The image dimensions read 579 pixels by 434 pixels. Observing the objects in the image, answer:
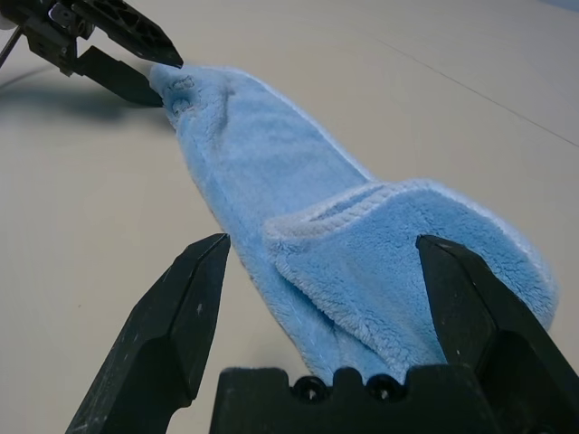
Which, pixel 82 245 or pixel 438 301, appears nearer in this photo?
pixel 438 301

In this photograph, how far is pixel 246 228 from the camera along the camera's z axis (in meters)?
0.218

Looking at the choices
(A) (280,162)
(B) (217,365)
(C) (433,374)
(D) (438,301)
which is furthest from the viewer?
(A) (280,162)

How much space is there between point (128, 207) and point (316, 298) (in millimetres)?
135

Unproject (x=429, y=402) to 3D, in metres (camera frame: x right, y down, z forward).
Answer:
(0.024, 0.031, 0.058)

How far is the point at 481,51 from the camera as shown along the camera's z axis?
0.535m

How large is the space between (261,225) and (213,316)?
0.111 meters

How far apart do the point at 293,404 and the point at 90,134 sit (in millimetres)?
288

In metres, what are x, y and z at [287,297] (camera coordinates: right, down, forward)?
(0.001, 0.042, 0.188)

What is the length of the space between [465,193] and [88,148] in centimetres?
29.0

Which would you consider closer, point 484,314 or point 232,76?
point 484,314

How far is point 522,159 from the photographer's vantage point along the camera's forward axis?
1.064 ft

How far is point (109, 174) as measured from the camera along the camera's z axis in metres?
0.248

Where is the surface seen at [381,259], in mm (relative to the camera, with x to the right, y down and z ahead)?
(52, 23, 191)

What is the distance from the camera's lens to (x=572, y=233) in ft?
0.841

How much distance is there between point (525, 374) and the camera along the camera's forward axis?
0.072m

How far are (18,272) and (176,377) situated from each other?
15.3 cm

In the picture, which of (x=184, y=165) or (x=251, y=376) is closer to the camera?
(x=251, y=376)

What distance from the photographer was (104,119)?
297mm

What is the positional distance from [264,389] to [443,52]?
57.9 centimetres

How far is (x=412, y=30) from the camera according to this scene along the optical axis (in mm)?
581

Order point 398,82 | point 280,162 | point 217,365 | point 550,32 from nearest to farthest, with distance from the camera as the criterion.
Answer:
point 217,365 → point 280,162 → point 398,82 → point 550,32

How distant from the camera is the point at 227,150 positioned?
0.883 ft
